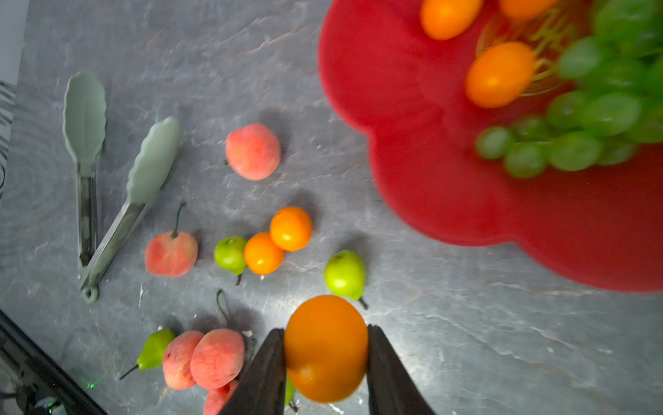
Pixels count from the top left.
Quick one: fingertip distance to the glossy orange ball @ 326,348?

about 1.9 cm

